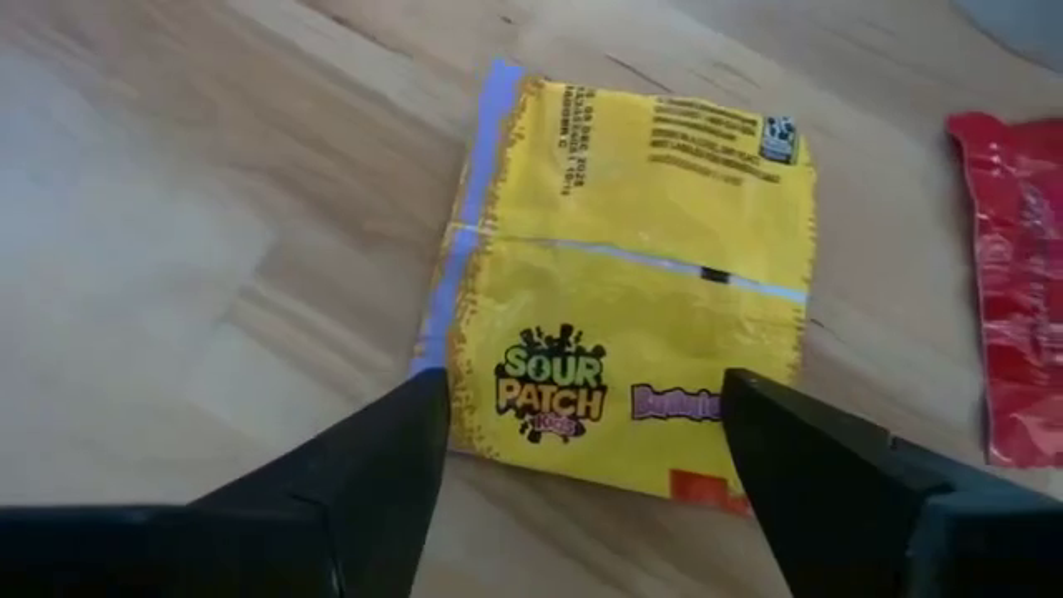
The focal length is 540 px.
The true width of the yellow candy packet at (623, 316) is 70 millimetres.
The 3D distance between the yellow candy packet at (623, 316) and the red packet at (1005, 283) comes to 88 millimetres.
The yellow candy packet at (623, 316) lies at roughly 109 millimetres from the camera.
